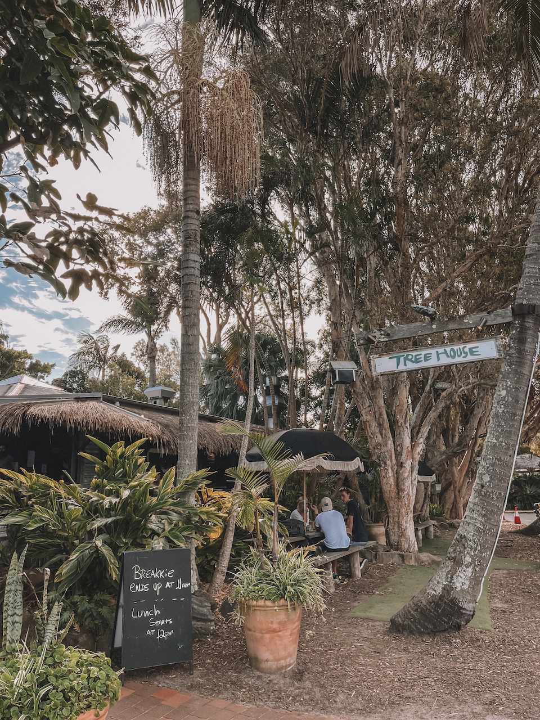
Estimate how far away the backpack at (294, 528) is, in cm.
762.9
